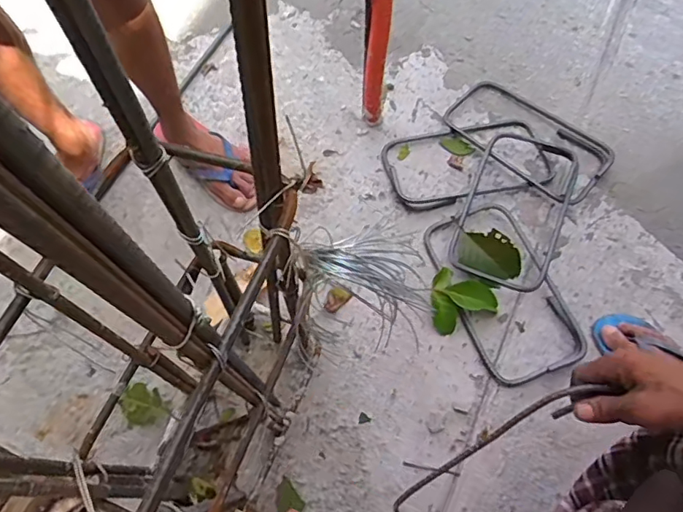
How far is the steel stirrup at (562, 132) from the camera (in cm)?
99.3
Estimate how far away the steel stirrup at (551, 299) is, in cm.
87.0
